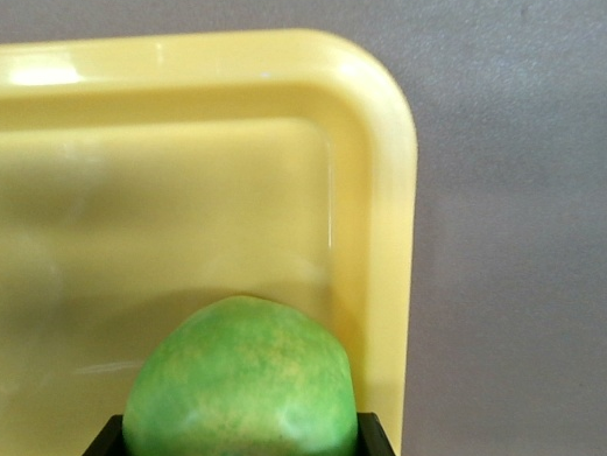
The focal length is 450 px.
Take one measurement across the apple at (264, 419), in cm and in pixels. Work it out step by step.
Physical size ~ 7.3 cm
Opposite edges: (122, 419), (357, 419)
Apparent size = 357 - 122 = 235 px
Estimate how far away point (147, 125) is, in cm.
16.3
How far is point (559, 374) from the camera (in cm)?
19.1
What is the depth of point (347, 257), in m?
0.163
